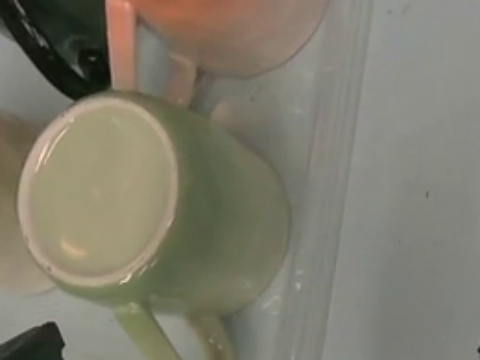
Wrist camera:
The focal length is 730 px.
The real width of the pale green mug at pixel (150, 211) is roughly 11.1 centimetres.
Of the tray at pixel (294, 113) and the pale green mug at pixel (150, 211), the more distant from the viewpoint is the tray.
